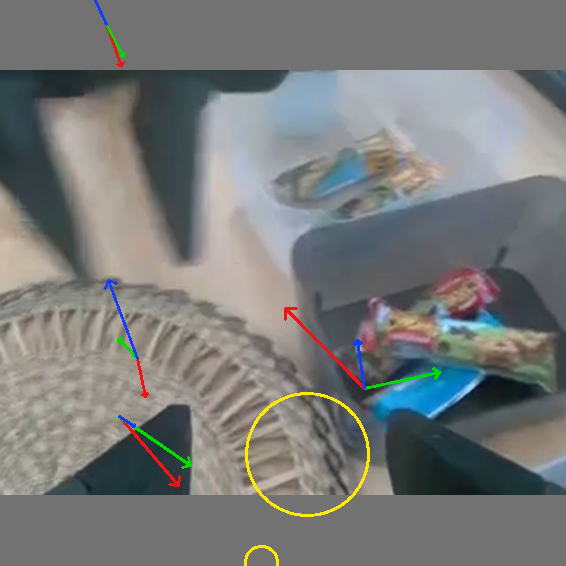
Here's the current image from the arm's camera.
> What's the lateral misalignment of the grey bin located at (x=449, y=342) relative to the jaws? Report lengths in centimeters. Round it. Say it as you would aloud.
Twelve centimetres to the right
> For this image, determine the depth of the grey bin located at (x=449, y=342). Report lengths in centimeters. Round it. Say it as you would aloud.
Thirty-five centimetres
